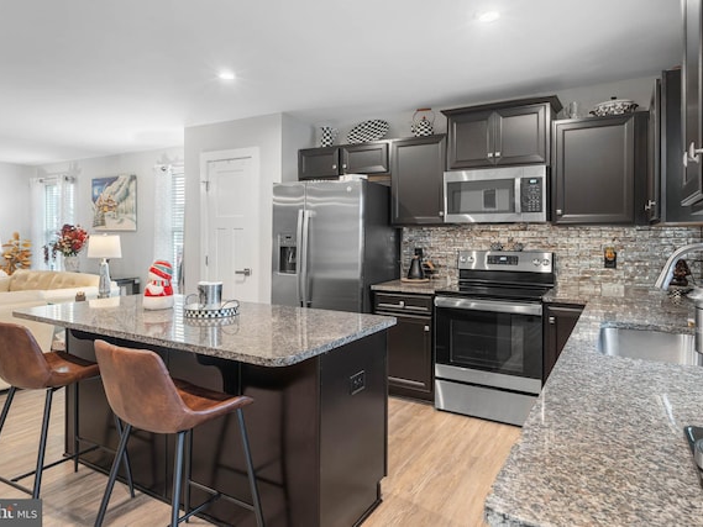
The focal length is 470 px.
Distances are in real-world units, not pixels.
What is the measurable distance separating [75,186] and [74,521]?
6.39 metres

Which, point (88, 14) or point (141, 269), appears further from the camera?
point (141, 269)

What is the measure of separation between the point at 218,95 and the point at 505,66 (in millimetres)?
2292

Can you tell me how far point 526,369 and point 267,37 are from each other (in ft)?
9.02

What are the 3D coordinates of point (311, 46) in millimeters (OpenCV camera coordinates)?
(-248, -1365, 2953)

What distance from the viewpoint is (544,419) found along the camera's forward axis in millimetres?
905

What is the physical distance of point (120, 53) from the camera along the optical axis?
3.10m

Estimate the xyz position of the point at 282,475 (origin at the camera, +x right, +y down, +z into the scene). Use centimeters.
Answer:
(-28, 86, 191)

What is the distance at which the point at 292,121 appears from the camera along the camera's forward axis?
456cm

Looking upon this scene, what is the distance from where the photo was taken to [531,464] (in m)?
0.72

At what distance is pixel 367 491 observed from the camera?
2.19m

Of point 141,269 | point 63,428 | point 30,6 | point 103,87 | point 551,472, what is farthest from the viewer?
point 141,269

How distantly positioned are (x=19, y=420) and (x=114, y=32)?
2677 mm

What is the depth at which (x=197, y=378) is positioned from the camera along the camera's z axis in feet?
7.11

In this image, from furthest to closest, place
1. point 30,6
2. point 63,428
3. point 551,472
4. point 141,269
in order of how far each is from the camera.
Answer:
point 141,269 → point 63,428 → point 30,6 → point 551,472

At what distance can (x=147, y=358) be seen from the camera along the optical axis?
5.06ft

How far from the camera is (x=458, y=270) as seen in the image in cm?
407

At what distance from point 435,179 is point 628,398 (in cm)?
305

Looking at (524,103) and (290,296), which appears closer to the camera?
(524,103)

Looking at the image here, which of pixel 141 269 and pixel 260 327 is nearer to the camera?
pixel 260 327

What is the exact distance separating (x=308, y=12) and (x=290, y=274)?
2.12m

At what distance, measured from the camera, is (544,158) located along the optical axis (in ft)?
11.3

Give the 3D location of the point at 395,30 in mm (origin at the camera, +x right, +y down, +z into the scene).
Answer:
(258, -1351, 2722)
